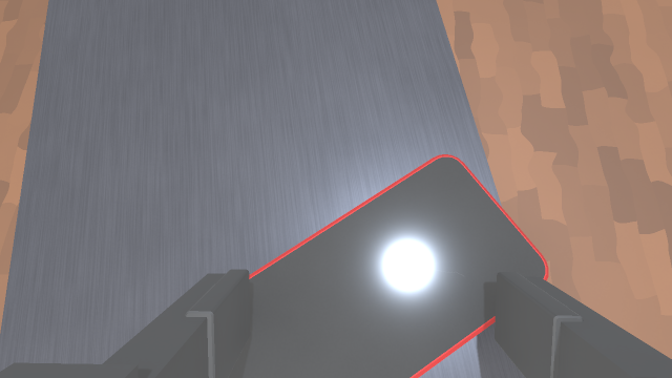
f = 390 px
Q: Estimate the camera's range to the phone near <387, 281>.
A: 15.7 centimeters
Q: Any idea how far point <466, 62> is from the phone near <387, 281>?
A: 12.2 centimeters
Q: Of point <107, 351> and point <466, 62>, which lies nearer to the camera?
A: point <107, 351>
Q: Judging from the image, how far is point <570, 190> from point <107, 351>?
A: 21.4 centimeters
